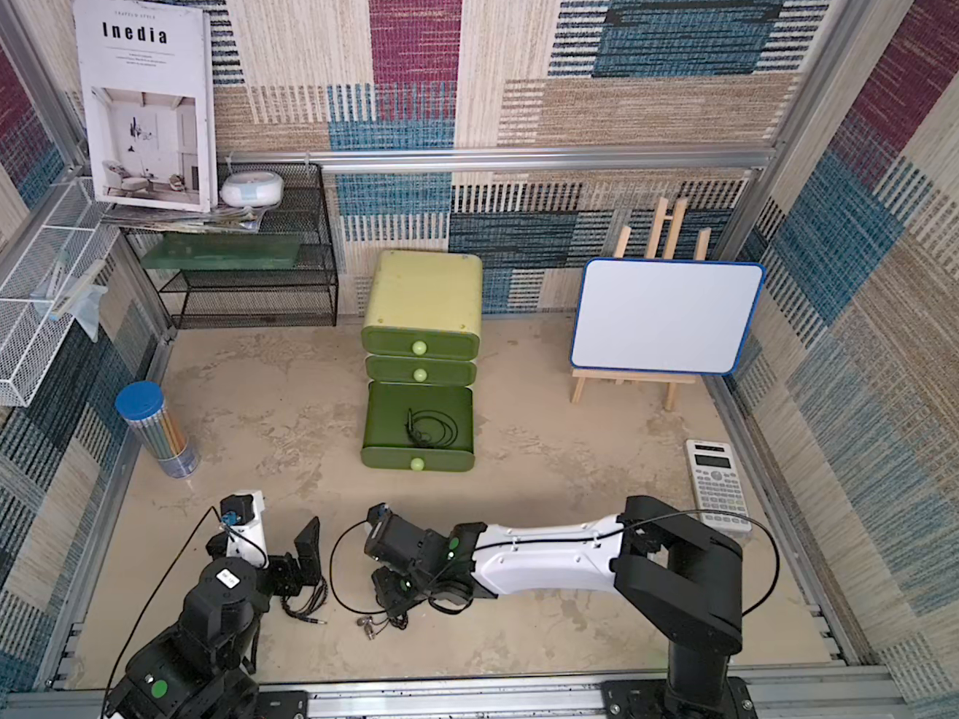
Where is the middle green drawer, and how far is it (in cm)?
(395, 368), 98.3 cm
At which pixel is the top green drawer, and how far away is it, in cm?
(394, 343), 92.3 cm
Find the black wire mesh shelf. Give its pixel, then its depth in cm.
(262, 265), 95.5 cm
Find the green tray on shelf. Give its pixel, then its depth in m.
(219, 254), 0.951 m
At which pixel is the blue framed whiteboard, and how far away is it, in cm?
(641, 314), 98.6 cm
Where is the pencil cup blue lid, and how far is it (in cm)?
(142, 405), 84.9 cm
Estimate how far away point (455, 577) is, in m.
0.616
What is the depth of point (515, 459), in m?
1.014
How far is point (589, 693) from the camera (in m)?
0.783
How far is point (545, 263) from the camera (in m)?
1.171
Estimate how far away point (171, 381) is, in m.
1.137
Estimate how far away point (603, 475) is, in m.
0.987
